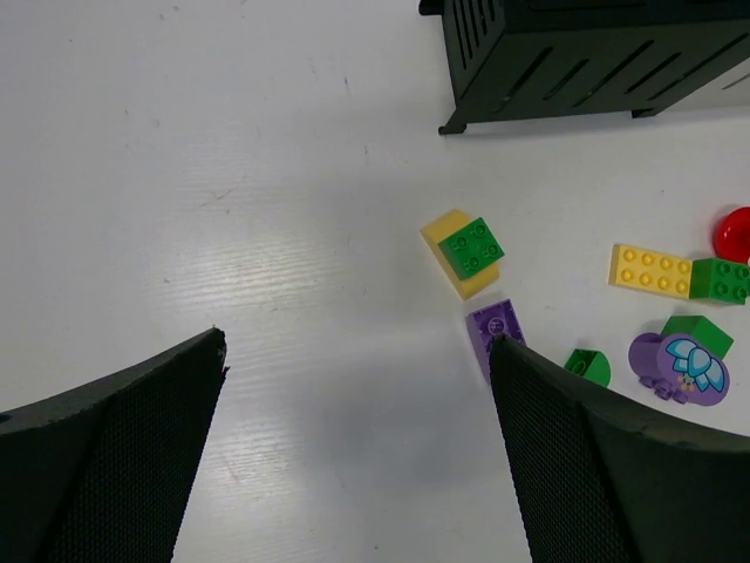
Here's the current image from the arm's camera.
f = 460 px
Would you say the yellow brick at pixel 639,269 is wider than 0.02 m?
yes
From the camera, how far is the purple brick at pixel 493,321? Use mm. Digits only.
329
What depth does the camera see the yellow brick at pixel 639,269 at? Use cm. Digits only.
36.0
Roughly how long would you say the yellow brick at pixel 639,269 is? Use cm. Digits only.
6.6
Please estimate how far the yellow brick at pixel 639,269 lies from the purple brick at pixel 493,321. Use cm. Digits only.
13.4
